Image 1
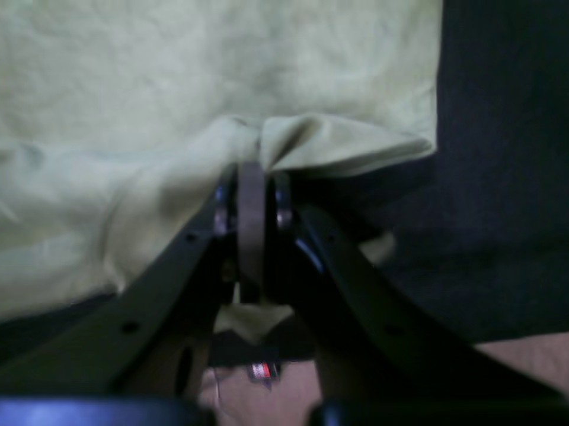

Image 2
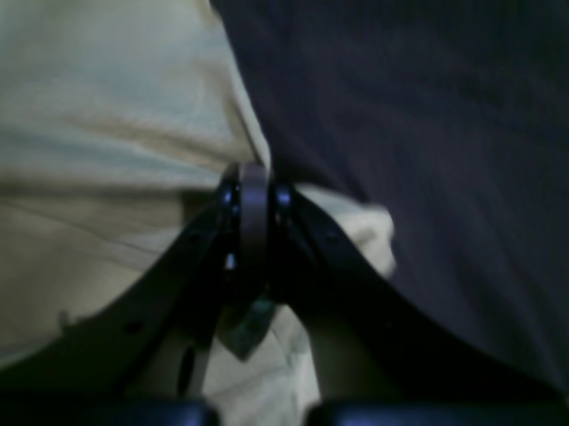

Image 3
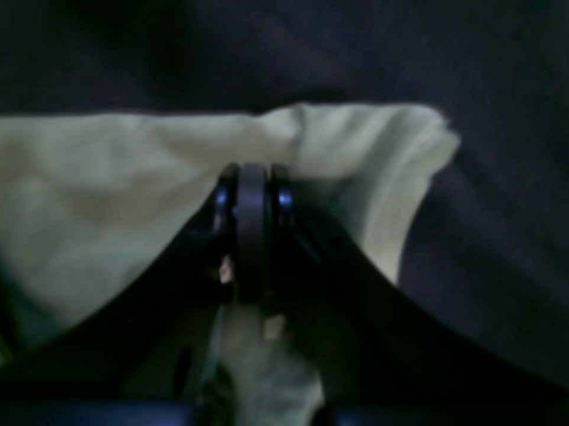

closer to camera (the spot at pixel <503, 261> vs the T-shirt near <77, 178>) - the T-shirt near <77, 178>
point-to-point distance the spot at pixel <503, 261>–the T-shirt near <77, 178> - 175 millimeters
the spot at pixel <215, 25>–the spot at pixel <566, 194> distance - 153 millimeters
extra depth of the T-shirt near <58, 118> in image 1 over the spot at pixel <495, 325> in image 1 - 37 millimeters
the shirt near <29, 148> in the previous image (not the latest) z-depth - 139 millimeters
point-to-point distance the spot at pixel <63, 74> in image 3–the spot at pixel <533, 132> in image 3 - 183 millimeters
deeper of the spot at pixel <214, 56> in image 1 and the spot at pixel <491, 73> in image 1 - the spot at pixel <214, 56> in image 1
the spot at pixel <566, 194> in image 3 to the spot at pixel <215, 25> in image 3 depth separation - 21 millimeters
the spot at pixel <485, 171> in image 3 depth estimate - 135 millimeters
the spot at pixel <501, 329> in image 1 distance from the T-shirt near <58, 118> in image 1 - 310 millimeters
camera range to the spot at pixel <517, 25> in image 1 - 163 millimeters
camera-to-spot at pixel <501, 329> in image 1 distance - 184 millimeters
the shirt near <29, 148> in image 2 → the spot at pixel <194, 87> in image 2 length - 80 millimeters
